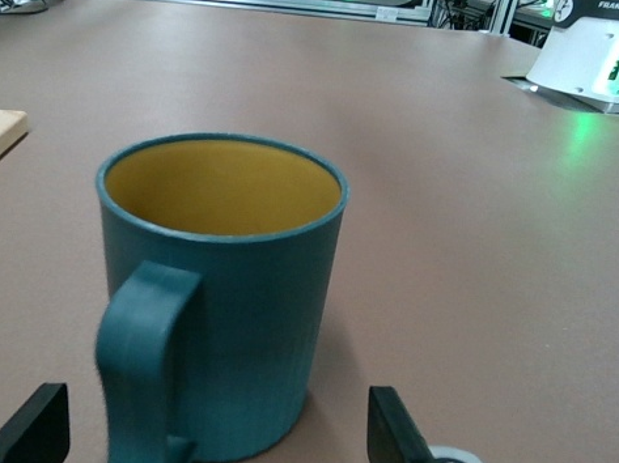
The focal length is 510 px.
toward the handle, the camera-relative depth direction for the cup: closer
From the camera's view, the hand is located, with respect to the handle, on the right.
